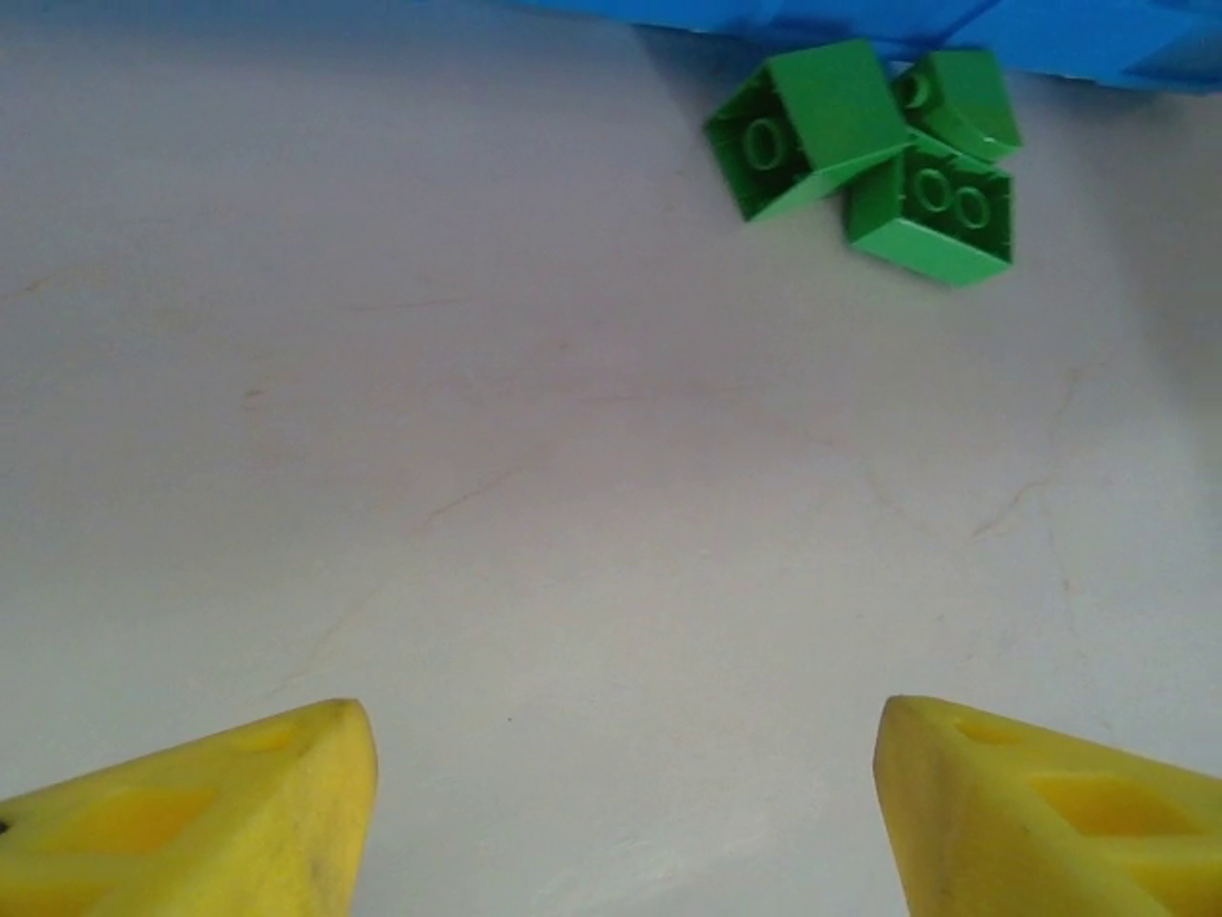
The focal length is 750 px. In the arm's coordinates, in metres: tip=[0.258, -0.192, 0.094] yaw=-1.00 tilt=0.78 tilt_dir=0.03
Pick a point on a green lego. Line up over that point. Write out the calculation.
Green lego: at (812, 119)
Where the gripper would land: (464, 685)
Gap right in the image ≈ 0.076 m
Gap up in the image ≈ 0.135 m
Image right, in the arm's axes = (cos(yaw), sin(yaw)) = (cos(-1.00), sin(-1.00)) = (0.540, -0.841)
Image up, in the arm's axes = (-sin(yaw), cos(yaw)) = (0.841, 0.540)
Move = gap right · image right + gap up · image up = 0.076 · (0.540, -0.841) + 0.135 · (0.841, 0.540) = (0.155, 0.009) m
Target = tip + move = (0.258, -0.192) + (0.155, 0.009) = (0.413, -0.183) m
Distance to move = √(0.155² + 0.009²) = 0.155 m
Lined up before the move (within 0.02 m)? 0.155 ≥ 0.02, so no
